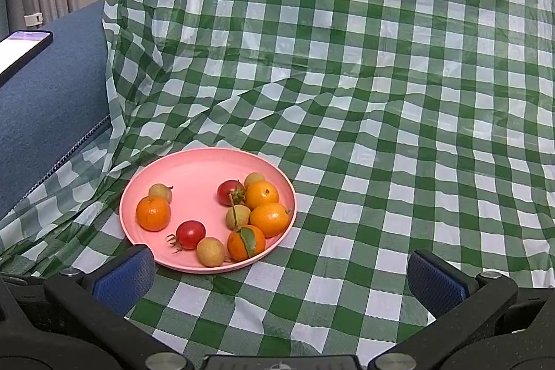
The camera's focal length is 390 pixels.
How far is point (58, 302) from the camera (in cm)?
7.2
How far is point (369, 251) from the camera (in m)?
0.410
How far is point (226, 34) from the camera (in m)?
0.695
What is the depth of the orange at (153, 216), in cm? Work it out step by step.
Physical size: about 3.9 cm
Edge pixels: (153, 195), (153, 231)
Size in pixels = 231 - 195 = 36 px
Distance from the camera = focal length * physical size / size in pixels = 390 * 3.9 / 36 = 42.2 cm
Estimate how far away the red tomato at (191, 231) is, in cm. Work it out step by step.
Physical size: about 3.7 cm
Edge pixels: (176, 247), (201, 222)
Size in pixels = sqrt((201 - 176)^2 + (247 - 222)^2) = 35 px
Distance from the camera = focal length * physical size / size in pixels = 390 * 3.7 / 35 = 41.2 cm
